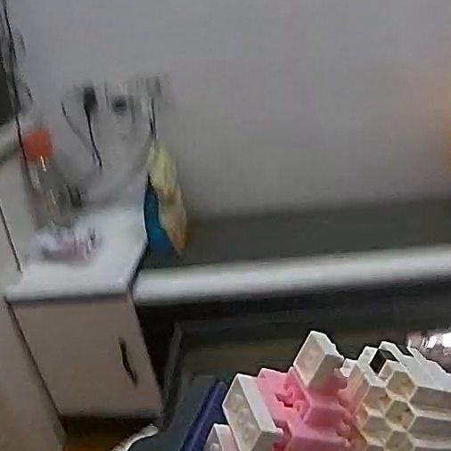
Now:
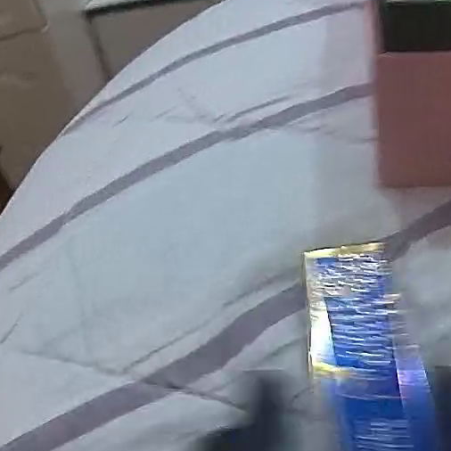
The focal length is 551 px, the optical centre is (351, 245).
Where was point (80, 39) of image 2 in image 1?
[4, 327]
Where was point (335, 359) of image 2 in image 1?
out of view
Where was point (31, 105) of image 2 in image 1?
out of view
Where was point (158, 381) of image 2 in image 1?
out of view
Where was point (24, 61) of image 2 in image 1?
out of view
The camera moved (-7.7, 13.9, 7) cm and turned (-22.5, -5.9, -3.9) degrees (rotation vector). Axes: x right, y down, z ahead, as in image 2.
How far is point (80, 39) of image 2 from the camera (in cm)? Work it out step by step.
Match in image 1: (4, 327)
Lens distortion: too large to triangulate
Depth ≈ 93.2 cm
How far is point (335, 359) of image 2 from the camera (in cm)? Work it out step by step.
Match in image 1: out of view, so can't triangulate
Depth ≈ 11.0 cm
